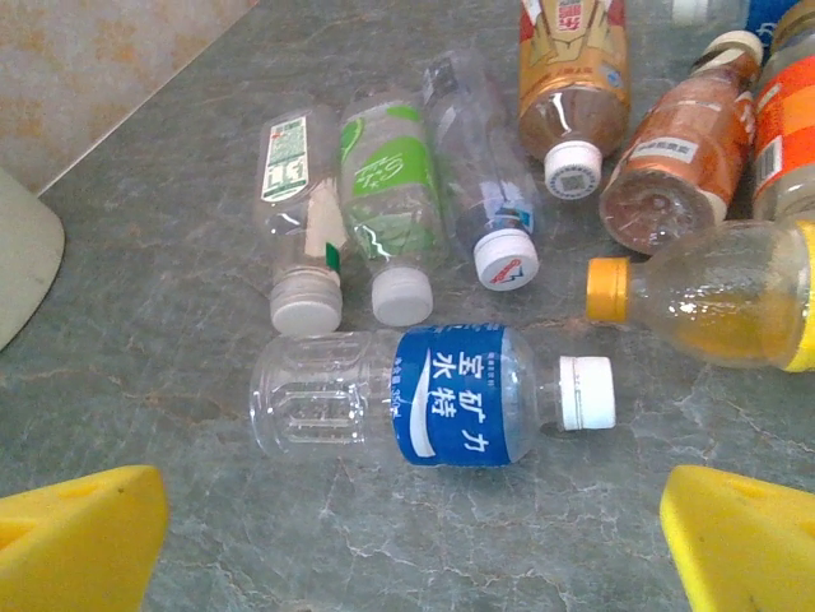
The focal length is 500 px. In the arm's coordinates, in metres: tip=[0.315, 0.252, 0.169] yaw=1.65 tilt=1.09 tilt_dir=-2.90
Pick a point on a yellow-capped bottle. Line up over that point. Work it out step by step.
Yellow-capped bottle: at (713, 293)
Going straight down, the gripper lands at: (517, 577)
Gap right in the image: about 0.098 m
Gap up in the image: about 0.093 m
Image right, in the arm's axes = (cos(yaw), sin(yaw)) = (cos(1.65), sin(1.65)) = (-0.079, 0.997)
Image up, in the arm's axes = (-sin(yaw), cos(yaw)) = (-0.997, -0.079)
Move = gap right * image right + gap up * image up = 0.098 * (-0.079, 0.997) + 0.093 * (-0.997, -0.079) = (-0.100, 0.090) m
Goal = tip + move = (0.315, 0.252) + (-0.100, 0.090) = (0.215, 0.342) m
Distance to move = sqrt((-0.100)^2 + 0.090^2) = 0.135 m
Lined up before the move (within 0.02 m)? 0.135 >= 0.02, so no
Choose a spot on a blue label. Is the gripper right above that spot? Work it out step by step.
Blue label: at (433, 393)
Going straight down, the gripper lands at: (517, 577)
Gap right in the image: about -0.018 m
Gap up in the image: about 0.060 m
Image right, in the arm's axes = (cos(yaw), sin(yaw)) = (cos(1.65), sin(1.65)) = (-0.079, 0.997)
Image up, in the arm's axes = (-sin(yaw), cos(yaw)) = (-0.997, -0.079)
Move = gap right * image right + gap up * image up = -0.018 * (-0.079, 0.997) + 0.060 * (-0.997, -0.079) = (-0.058, -0.023) m
Goal = tip + move = (0.315, 0.252) + (-0.058, -0.023) = (0.257, 0.229) m
Distance to move = sqrt((-0.058)^2 + (-0.023)^2) = 0.062 m
Lined up (within 0.02 m)? 0.062 >= 0.02, so no
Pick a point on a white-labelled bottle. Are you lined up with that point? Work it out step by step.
White-labelled bottle: at (299, 217)
Going straight down, the gripper lands at: (517, 577)
Gap right in the image: about -0.099 m
Gap up in the image: about 0.185 m
Image right, in the arm's axes = (cos(yaw), sin(yaw)) = (cos(1.65), sin(1.65)) = (-0.079, 0.997)
Image up, in the arm's axes = (-sin(yaw), cos(yaw)) = (-0.997, -0.079)
Move = gap right * image right + gap up * image up = -0.099 * (-0.079, 0.997) + 0.185 * (-0.997, -0.079) = (-0.177, -0.113) m
Goal = tip + move = (0.315, 0.252) + (-0.177, -0.113) = (0.138, 0.139) m
Distance to move = sqrt((-0.177)^2 + (-0.113)^2) = 0.210 m
Lined up (within 0.02 m)? 0.210 >= 0.02, so no
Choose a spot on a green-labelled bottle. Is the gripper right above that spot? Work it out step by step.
Green-labelled bottle: at (389, 191)
Going straight down, the gripper lands at: (517, 577)
Gap right in the image: about -0.041 m
Gap up in the image: about 0.183 m
Image right, in the arm's axes = (cos(yaw), sin(yaw)) = (cos(1.65), sin(1.65)) = (-0.079, 0.997)
Image up, in the arm's axes = (-sin(yaw), cos(yaw)) = (-0.997, -0.079)
Move = gap right * image right + gap up * image up = -0.041 * (-0.079, 0.997) + 0.183 * (-0.997, -0.079) = (-0.179, -0.055) m
Goal = tip + move = (0.315, 0.252) + (-0.179, -0.055) = (0.136, 0.197) m
Distance to move = sqrt((-0.179)^2 + (-0.055)^2) = 0.187 m
Lined up (within 0.02 m)? 0.187 >= 0.02, so no
